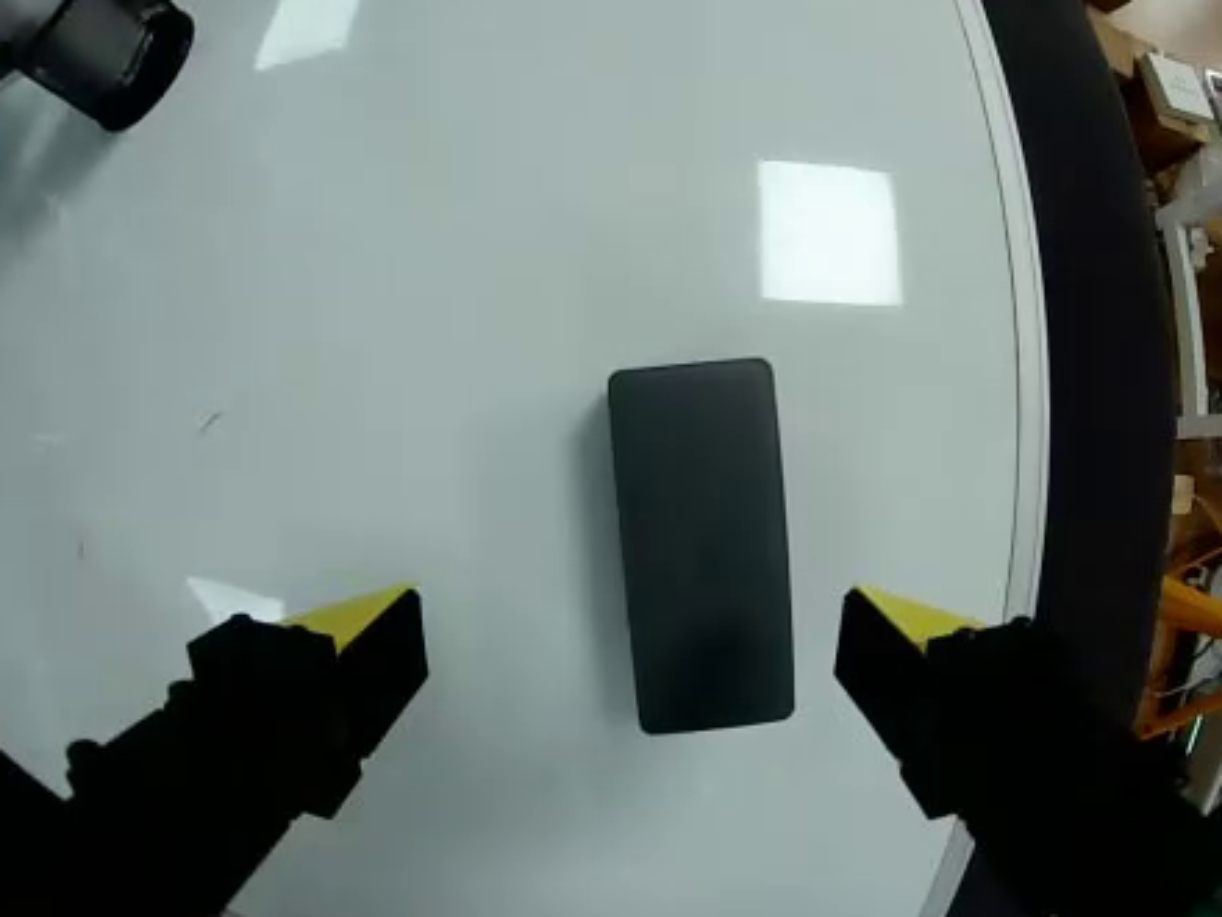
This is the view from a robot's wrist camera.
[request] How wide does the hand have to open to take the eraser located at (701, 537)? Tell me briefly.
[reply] Edge to edge, the eraser located at (701, 537) spans 1.8 inches.
